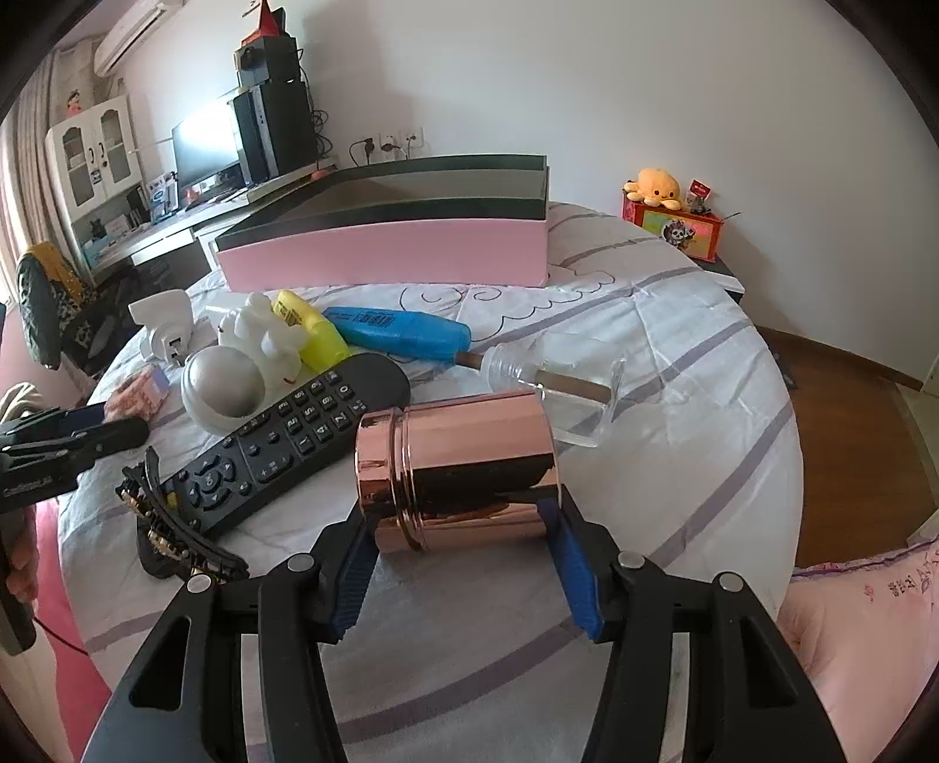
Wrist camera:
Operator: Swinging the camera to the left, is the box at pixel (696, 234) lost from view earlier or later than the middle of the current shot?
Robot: earlier
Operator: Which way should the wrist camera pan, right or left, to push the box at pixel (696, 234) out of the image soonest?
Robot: left
